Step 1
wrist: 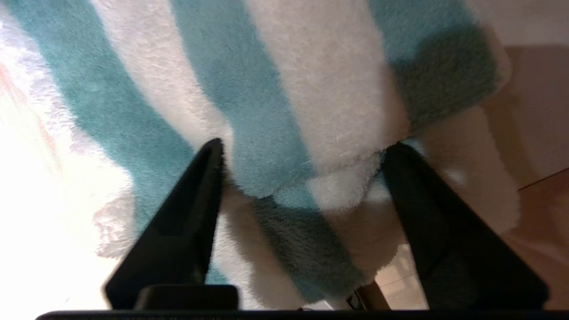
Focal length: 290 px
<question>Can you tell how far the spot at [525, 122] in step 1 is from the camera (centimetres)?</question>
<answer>12.8 cm</answer>
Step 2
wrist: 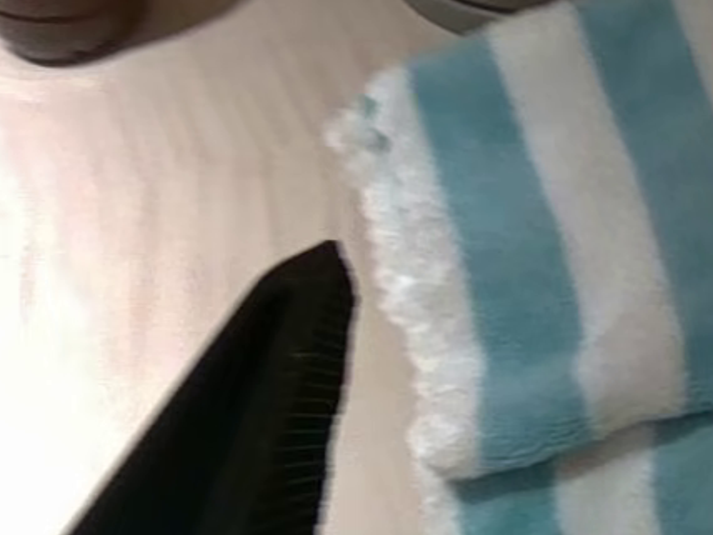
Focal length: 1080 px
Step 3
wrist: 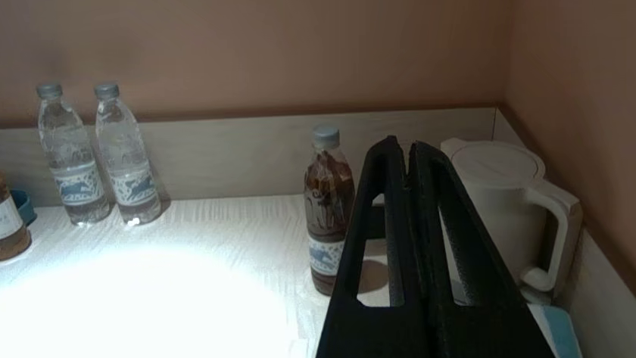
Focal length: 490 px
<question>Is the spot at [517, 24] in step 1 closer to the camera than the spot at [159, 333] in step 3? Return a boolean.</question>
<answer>true</answer>
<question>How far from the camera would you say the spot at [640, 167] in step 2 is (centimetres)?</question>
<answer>31.1 cm</answer>
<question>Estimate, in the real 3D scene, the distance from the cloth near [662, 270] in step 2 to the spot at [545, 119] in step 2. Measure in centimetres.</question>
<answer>7.1 cm</answer>
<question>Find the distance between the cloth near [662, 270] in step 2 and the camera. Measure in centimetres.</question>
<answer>28.6 cm</answer>
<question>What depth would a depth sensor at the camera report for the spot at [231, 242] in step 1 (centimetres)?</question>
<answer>12.2 cm</answer>
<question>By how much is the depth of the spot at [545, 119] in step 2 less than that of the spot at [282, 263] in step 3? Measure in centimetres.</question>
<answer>39.5 cm</answer>
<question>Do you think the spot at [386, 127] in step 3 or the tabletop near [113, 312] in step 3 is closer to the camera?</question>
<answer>the tabletop near [113, 312] in step 3</answer>
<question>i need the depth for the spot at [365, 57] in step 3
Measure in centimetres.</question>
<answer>75.9 cm</answer>
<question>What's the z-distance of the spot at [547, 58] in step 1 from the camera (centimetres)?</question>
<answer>12.5 cm</answer>
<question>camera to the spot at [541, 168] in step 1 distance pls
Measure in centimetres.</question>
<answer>12.9 cm</answer>
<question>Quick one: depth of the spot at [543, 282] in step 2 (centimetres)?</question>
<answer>29.8 cm</answer>
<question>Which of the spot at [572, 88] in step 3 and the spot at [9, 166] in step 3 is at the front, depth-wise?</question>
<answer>the spot at [572, 88] in step 3</answer>
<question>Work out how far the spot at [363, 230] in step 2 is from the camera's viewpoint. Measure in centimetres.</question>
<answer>39.2 cm</answer>
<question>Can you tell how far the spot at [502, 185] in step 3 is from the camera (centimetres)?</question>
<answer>51.4 cm</answer>
